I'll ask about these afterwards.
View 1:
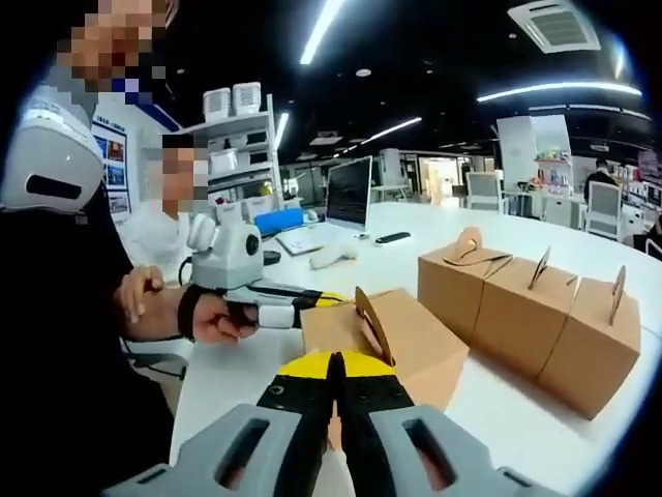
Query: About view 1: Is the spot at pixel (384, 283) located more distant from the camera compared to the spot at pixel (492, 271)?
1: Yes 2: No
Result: 1
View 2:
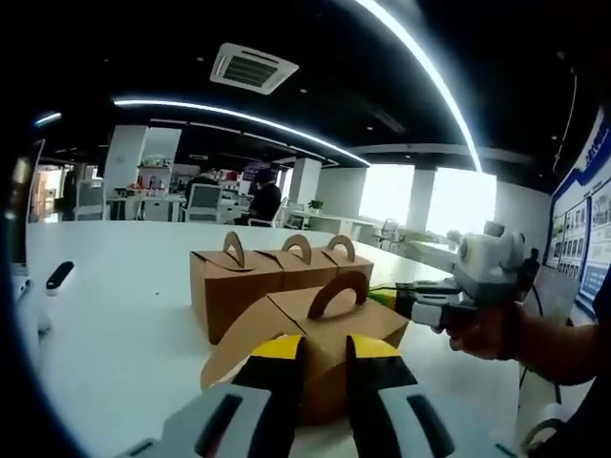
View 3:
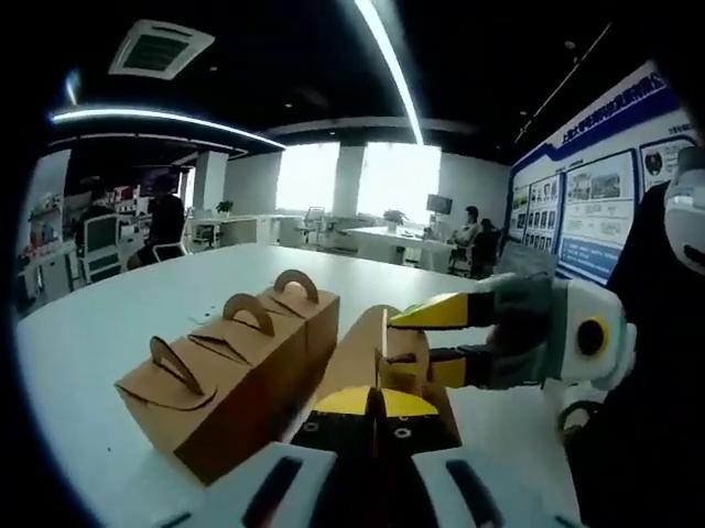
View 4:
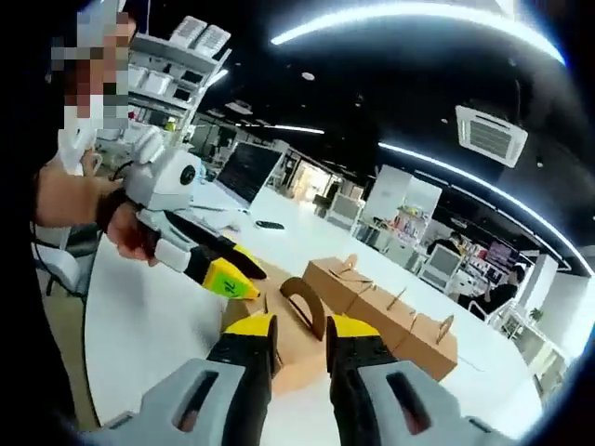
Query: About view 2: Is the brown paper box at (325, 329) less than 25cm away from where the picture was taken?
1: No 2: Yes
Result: 2
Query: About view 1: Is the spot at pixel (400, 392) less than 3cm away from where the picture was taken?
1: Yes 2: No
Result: 2
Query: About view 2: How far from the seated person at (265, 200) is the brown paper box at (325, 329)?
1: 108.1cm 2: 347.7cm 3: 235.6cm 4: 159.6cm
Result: 3
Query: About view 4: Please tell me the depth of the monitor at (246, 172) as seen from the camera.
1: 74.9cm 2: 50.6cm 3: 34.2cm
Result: 1
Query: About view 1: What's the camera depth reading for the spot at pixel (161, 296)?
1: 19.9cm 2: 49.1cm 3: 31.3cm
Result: 1
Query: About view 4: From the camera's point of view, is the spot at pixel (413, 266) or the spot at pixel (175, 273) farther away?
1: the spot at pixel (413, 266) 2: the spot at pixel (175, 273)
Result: 1
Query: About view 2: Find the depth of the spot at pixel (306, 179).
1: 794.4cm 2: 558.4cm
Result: 2
